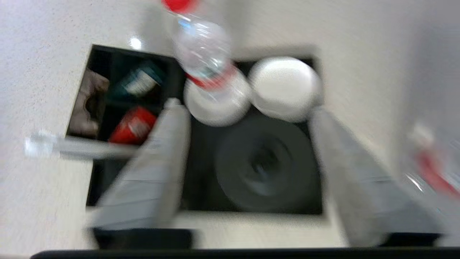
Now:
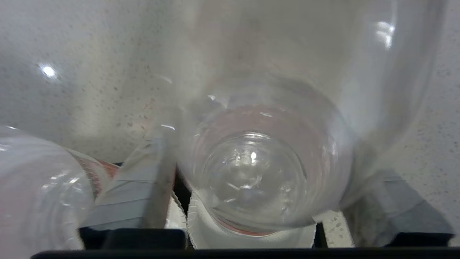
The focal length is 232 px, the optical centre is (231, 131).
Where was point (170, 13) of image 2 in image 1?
out of view
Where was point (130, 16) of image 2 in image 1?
out of view
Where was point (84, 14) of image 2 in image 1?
out of view
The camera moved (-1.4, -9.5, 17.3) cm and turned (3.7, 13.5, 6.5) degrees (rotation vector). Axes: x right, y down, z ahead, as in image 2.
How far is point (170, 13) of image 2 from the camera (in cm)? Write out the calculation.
Same point in image 1: out of view, so can't triangulate
Estimated depth ≈ 22.6 cm
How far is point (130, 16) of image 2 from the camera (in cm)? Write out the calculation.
Same point in image 1: out of view, so can't triangulate
Estimated depth ≈ 22.1 cm
